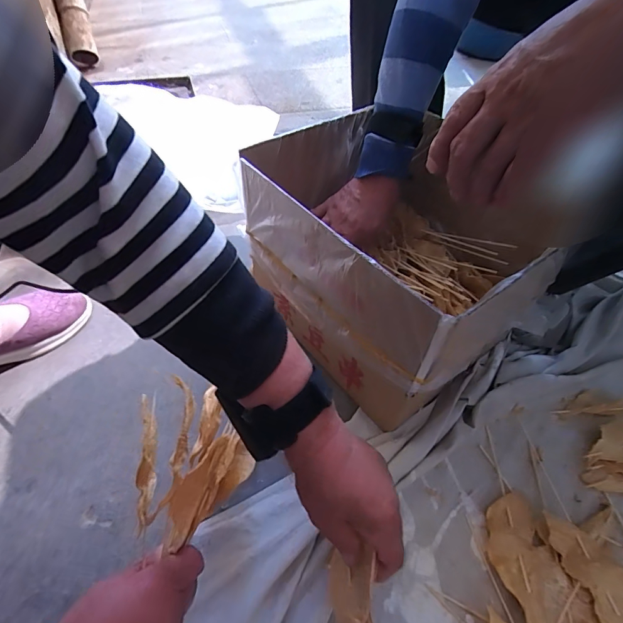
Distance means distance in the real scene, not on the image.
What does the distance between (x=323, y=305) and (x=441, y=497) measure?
10.01 inches

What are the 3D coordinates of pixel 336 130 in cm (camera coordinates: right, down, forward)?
(3.5, -24.9, 52.2)

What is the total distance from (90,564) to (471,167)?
49.3cm

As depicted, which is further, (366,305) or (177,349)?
(366,305)

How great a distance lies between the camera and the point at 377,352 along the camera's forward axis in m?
0.386

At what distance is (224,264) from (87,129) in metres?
0.093

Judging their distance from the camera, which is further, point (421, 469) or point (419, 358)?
point (421, 469)

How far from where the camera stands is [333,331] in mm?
439

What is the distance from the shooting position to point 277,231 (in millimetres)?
436

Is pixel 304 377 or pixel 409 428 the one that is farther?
pixel 409 428

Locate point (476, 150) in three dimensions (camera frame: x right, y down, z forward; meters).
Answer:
(0.121, -0.119, 0.281)

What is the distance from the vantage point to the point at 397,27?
45.4 centimetres

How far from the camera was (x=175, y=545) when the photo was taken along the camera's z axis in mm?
313

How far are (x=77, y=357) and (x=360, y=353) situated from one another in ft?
1.248

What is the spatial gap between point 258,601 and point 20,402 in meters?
0.366

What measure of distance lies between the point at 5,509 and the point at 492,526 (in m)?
0.504

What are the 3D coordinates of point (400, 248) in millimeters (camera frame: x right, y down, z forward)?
(131, -93, 563)

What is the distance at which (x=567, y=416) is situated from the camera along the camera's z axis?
0.500 meters

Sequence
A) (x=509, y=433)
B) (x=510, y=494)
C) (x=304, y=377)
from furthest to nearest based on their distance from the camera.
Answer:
(x=509, y=433) > (x=510, y=494) > (x=304, y=377)

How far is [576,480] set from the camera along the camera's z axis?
454mm

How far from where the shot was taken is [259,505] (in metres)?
0.402

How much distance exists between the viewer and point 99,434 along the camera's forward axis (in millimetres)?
450

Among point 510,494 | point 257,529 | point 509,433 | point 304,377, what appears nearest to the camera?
point 304,377
